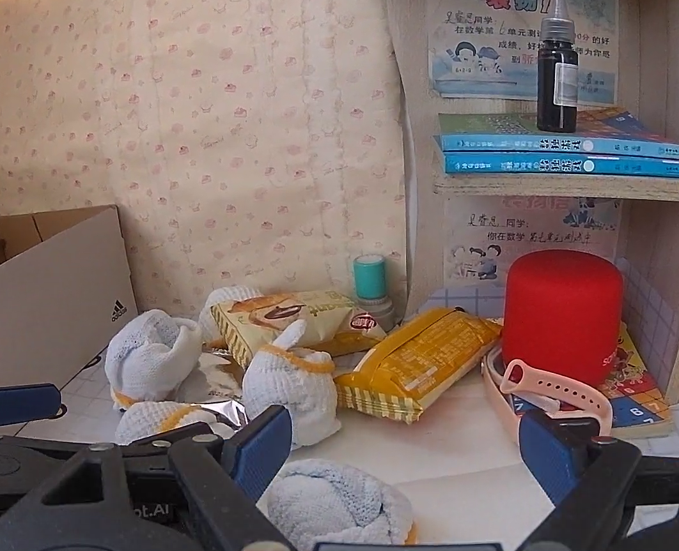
Which sits further from the lens, the red cylinder @ (561, 320) or the teal stamp @ (371, 281)? Reply in plain English.
The teal stamp is the farther one.
In terms of distance to the camera, which is greater: the pale rolled cloth @ (337, 501) or the wooden shelf @ (568, 184)? Reply in plain English.
The wooden shelf, I'd say.
From the camera's point of view, is the pink watch strap @ (579, 395) more than 420 mm away?
nope
what is distance of the black bottle @ (557, 71) to the camera
(in mm) Reply in plain English.
The depth is 221 mm.
Order the spot at pixel (173, 260) and the spot at pixel (520, 228) by distance to the camera: which is closest? Reply in plain English.
The spot at pixel (520, 228), I think.
Give me the depth of the spot at pixel (296, 374). (in mm) Reply in plain English.
Around 258 mm.
Camera distance of the spot at pixel (217, 201), in mm? Reply in plain English.
Looks like 400 mm.
the spot at pixel (151, 343) vs the spot at pixel (55, 292), which is further away
Reply in plain English.
The spot at pixel (55, 292) sits farther back.
